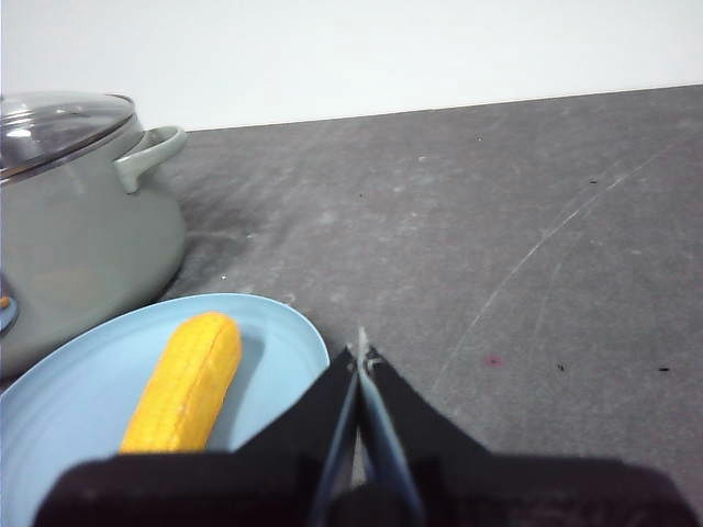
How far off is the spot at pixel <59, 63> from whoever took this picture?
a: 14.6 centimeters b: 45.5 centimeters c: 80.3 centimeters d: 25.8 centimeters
c
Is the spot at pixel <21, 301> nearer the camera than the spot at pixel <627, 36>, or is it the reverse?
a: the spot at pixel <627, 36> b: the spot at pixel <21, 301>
b
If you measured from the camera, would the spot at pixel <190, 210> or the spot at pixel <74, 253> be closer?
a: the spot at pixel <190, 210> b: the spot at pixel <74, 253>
b
